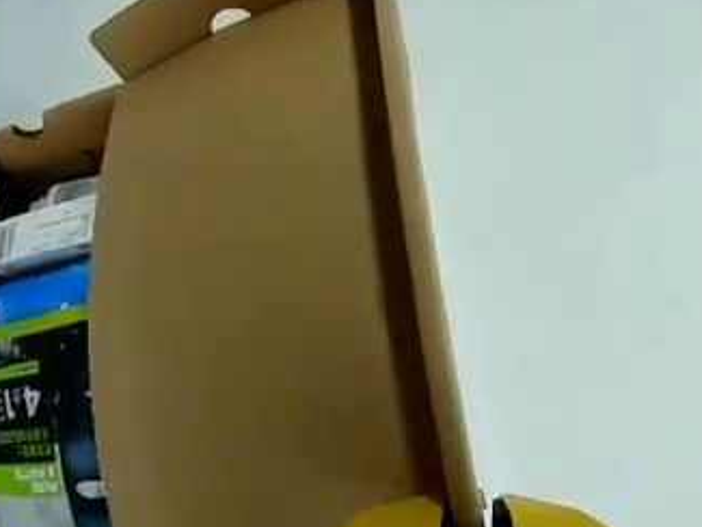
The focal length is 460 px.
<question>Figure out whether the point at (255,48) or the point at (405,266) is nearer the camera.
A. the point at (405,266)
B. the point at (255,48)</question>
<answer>A.</answer>
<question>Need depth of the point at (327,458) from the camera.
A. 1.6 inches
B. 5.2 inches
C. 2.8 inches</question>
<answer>B.</answer>
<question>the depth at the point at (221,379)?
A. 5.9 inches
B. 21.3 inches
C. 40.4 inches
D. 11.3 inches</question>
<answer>A.</answer>
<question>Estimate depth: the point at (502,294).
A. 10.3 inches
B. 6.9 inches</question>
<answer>A.</answer>
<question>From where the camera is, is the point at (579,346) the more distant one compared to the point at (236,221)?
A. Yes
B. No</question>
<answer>A.</answer>
